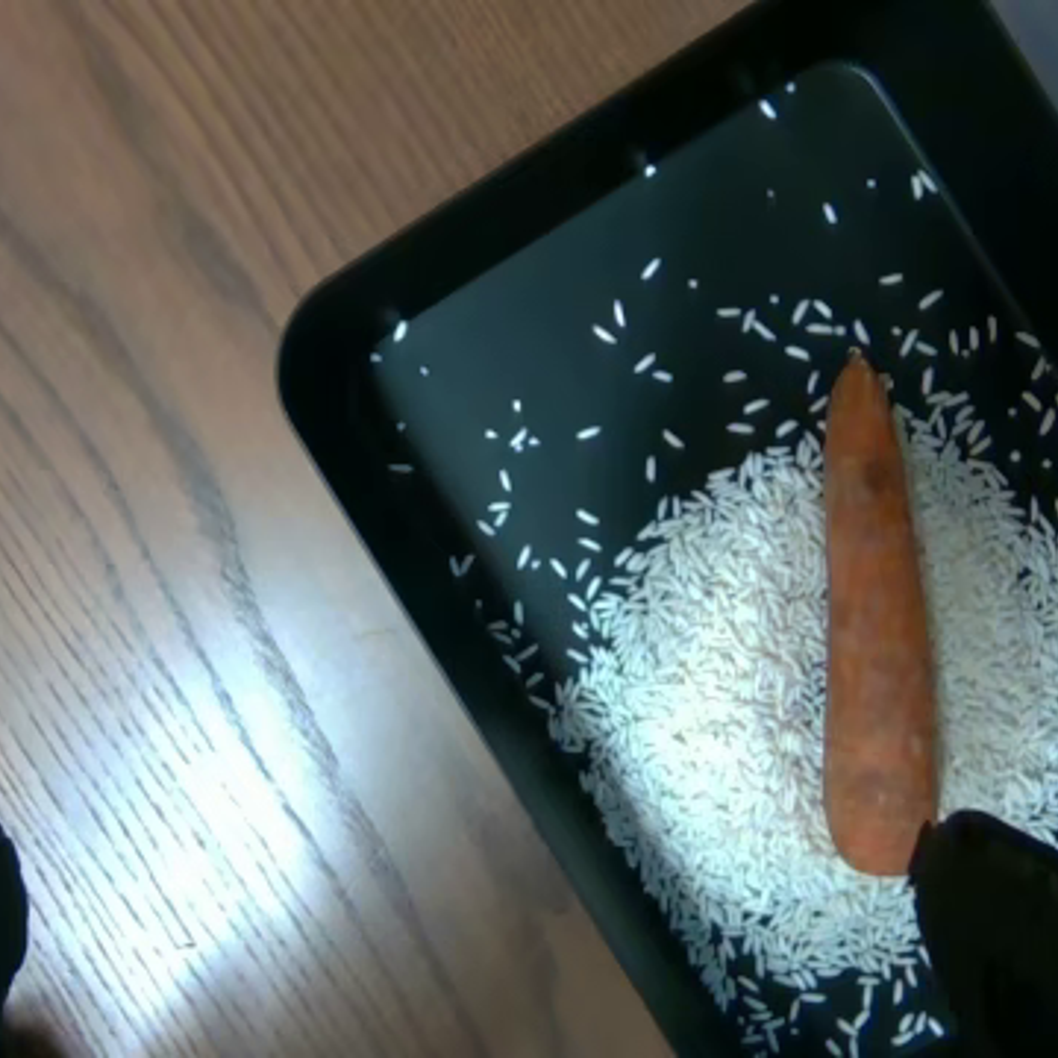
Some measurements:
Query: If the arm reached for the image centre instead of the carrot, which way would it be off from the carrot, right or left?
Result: left
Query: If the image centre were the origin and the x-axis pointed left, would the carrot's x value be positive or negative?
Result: negative
